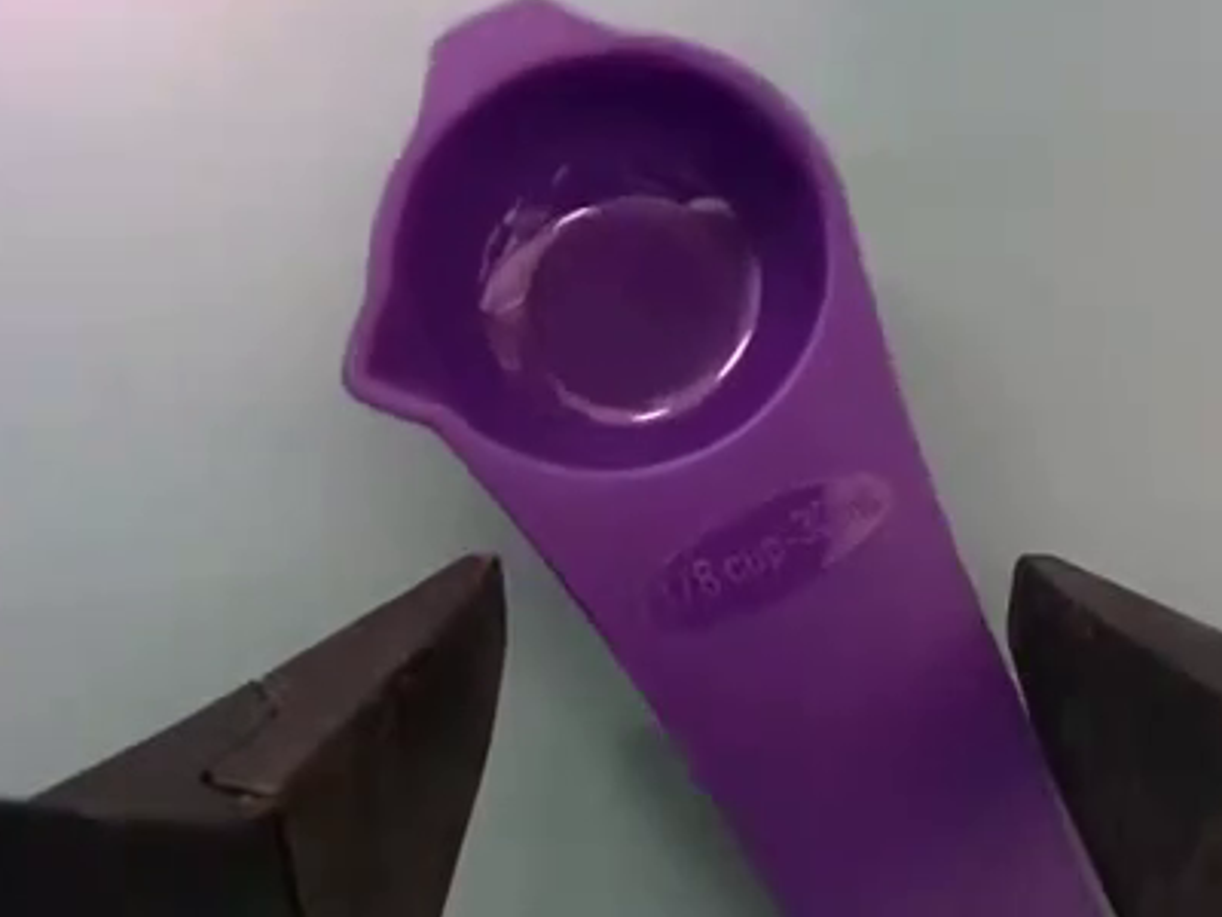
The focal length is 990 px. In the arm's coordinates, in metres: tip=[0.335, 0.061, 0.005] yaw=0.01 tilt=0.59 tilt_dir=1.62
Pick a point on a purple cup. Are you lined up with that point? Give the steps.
Purple cup: pixel (649, 325)
Spot straight below the gripper: (763, 598)
Error right in the picture ≈ -0.013 m
Error up in the picture ≈ 0.029 m
Picture right, in the arm's axes = (cos(yaw), sin(yaw)) = (cos(0.01), sin(0.01)) = (1.000, 0.010)
Picture up, in the arm's axes = (-sin(yaw), cos(yaw)) = (-0.010, 1.000)
Move = error right × picture right + error up × picture up = -0.013 × (1.000, 0.010) + 0.029 × (-0.010, 1.000) = (-0.013, 0.029) m
Goal = tip + move = (0.335, 0.061) + (-0.013, 0.029) = (0.322, 0.090) m
Distance to move = √((-0.013)² + 0.029²) = 0.032 m
Lined up (within 0.02 m)? 0.032 ≥ 0.02, so no
